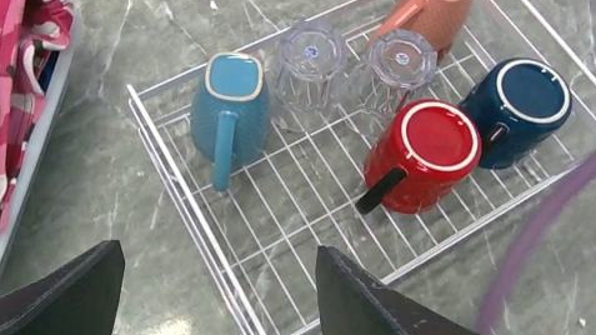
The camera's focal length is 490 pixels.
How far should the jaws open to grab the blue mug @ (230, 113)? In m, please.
0.073 metres
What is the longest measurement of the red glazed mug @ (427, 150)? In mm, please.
128 millimetres
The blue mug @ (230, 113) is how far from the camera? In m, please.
0.425 metres
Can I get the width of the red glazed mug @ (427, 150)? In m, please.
0.080 metres
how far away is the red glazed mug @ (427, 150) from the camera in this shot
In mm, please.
429 millimetres
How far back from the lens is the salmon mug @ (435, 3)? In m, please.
0.475 metres
